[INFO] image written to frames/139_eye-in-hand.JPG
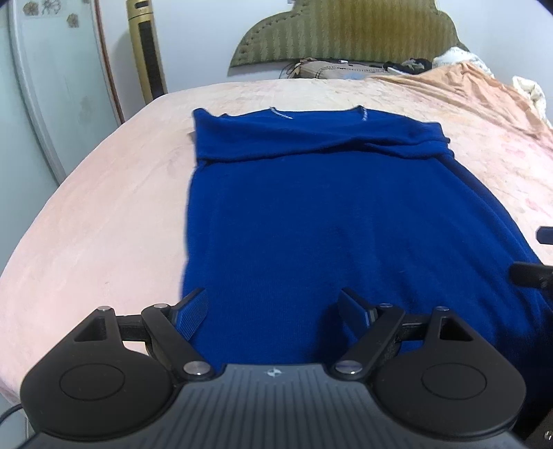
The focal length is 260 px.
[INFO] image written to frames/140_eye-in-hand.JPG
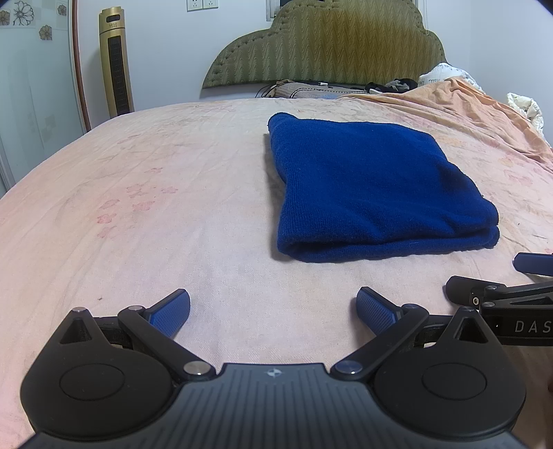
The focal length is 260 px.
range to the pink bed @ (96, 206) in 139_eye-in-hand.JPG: 0.279 m
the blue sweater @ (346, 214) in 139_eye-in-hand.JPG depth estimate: 0.237 m
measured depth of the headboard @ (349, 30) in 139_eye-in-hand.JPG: 1.191 m
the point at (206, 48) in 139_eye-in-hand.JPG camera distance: 1.170 m
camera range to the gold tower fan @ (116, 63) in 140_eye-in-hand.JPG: 0.832 m
